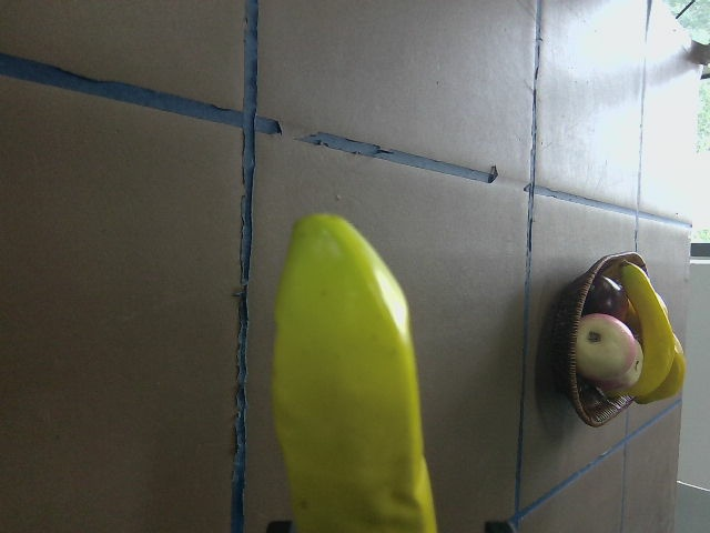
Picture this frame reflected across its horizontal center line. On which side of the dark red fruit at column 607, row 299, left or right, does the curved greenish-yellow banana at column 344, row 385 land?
left
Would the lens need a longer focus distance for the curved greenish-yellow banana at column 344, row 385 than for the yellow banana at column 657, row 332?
no
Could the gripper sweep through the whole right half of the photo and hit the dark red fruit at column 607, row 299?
yes
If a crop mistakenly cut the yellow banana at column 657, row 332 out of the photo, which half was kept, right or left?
left
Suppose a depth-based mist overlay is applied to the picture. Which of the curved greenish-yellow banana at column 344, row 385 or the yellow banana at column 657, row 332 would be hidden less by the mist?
the curved greenish-yellow banana
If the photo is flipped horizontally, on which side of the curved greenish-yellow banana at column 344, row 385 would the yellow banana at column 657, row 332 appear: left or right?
left
